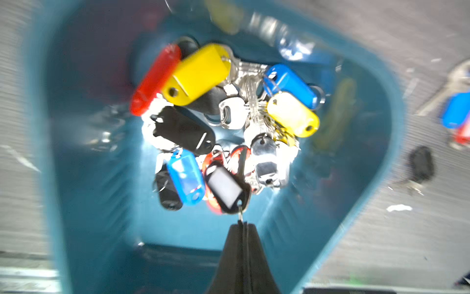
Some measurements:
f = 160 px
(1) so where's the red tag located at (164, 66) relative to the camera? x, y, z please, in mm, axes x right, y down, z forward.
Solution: (-45, -43, 100)
